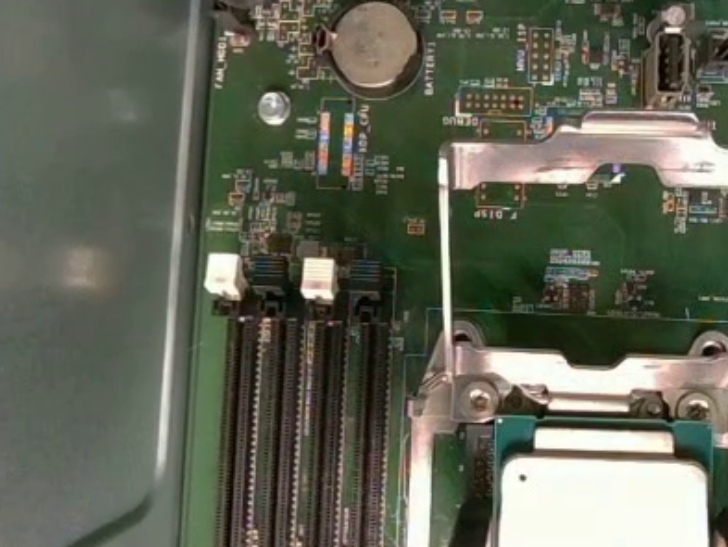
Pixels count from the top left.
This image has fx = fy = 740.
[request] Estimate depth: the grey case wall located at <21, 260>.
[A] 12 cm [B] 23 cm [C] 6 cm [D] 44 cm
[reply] A
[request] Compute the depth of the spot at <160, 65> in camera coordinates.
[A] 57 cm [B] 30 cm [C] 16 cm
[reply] C
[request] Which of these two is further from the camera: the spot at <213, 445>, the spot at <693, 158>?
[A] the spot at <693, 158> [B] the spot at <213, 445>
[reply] B
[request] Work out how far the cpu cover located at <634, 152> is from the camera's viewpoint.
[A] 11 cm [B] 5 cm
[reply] A
